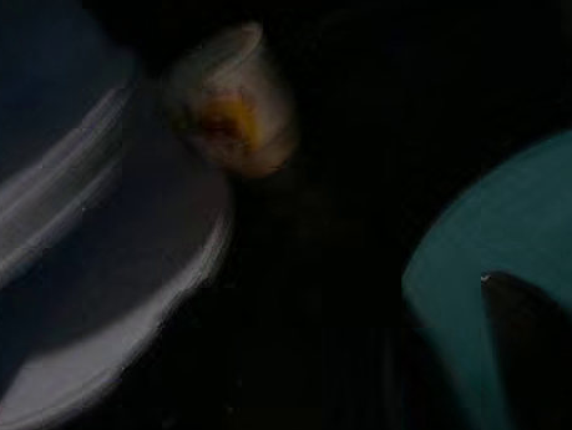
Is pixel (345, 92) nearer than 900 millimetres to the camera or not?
Yes
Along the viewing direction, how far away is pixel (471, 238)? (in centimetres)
The camera is 21.8 centimetres from pixel (471, 238).
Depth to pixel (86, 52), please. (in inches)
That's 13.6 inches.
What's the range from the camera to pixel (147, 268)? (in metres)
0.327 metres from the camera.
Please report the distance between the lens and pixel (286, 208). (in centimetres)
Maybe 33.6 centimetres.
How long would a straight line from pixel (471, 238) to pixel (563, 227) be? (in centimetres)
Around 3.9 centimetres, point to point.
